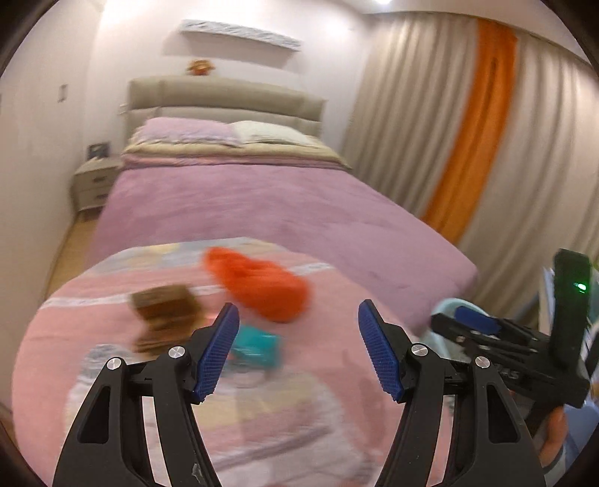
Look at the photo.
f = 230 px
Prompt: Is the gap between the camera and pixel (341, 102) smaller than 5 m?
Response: yep

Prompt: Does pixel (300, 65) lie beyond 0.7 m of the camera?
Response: yep

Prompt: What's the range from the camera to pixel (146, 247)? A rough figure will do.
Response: about 0.3 m

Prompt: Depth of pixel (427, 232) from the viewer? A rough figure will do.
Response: about 1.2 m

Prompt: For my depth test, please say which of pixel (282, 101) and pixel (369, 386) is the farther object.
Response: pixel (282, 101)

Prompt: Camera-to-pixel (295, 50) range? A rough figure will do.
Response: about 1.7 m

